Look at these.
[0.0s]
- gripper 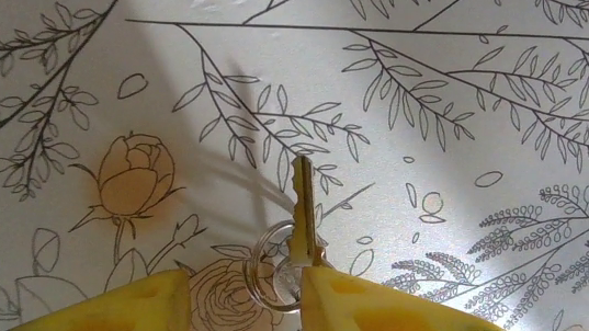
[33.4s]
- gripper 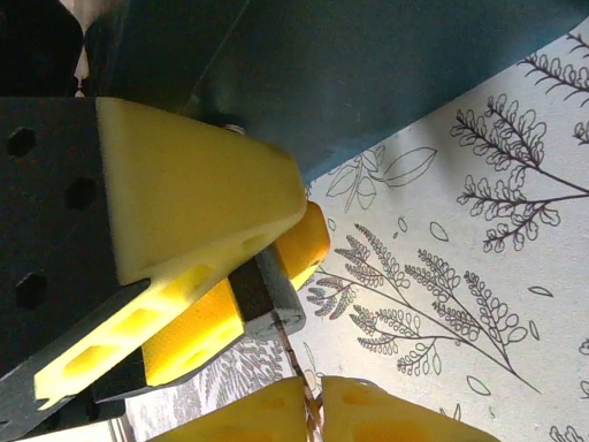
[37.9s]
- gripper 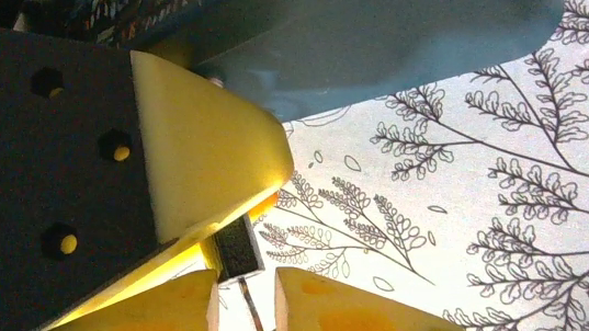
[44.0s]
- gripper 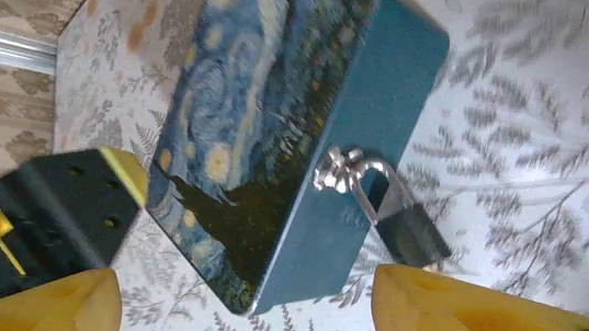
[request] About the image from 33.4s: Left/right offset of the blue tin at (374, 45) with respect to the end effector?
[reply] right: 0.4 in
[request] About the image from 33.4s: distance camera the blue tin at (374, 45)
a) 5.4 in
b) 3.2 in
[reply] b)
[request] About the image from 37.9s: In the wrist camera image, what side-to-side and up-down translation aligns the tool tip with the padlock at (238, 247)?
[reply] left: 0.1 in, up: 0.4 in
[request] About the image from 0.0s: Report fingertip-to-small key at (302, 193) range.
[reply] 1.0 in
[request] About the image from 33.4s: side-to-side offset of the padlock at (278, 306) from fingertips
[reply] left: 0.3 in
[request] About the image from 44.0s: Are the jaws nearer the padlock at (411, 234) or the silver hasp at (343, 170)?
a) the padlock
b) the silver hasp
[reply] b)
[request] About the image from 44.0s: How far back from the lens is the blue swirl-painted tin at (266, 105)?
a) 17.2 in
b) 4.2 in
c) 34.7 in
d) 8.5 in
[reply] d)
